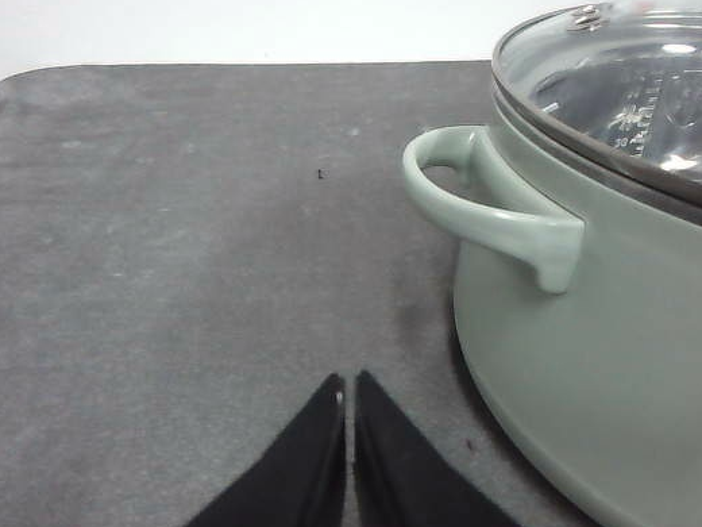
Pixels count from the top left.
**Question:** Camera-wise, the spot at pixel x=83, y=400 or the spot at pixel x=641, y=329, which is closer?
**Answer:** The spot at pixel x=641, y=329

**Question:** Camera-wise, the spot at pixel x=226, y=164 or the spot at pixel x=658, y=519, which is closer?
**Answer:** The spot at pixel x=658, y=519

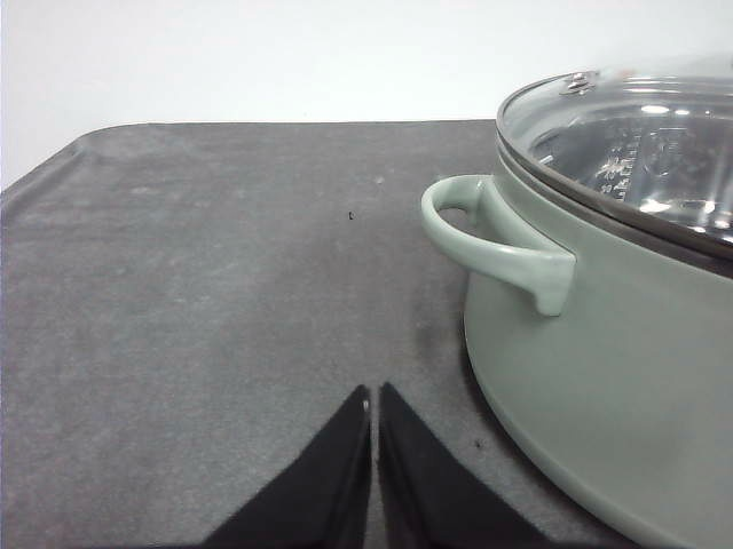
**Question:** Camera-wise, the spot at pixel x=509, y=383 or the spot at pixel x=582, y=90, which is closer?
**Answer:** The spot at pixel x=509, y=383

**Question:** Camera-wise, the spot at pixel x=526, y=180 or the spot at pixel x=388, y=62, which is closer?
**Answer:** The spot at pixel x=526, y=180

